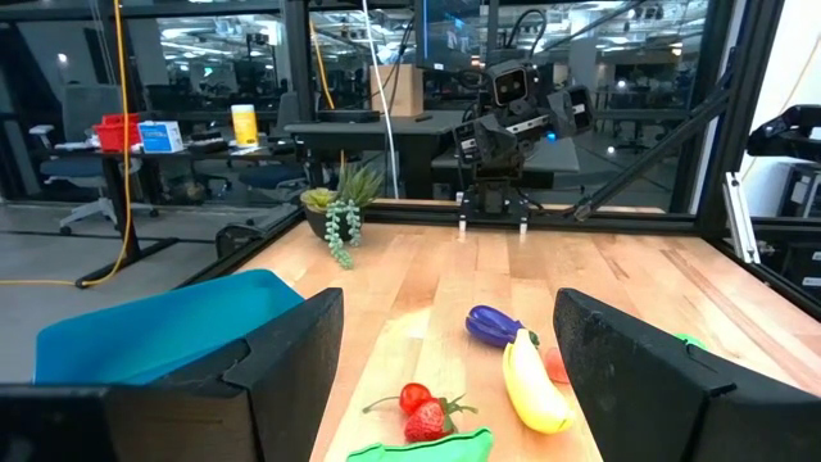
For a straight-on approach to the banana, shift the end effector 3.0 inches right and 6.1 inches down.
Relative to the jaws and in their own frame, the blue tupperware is 9.9 inches left, 6.1 inches down and 9.1 inches forward.
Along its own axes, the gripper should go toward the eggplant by 2.6 inches right and 6.4 inches down.
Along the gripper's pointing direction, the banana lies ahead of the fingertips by 6.0 inches.
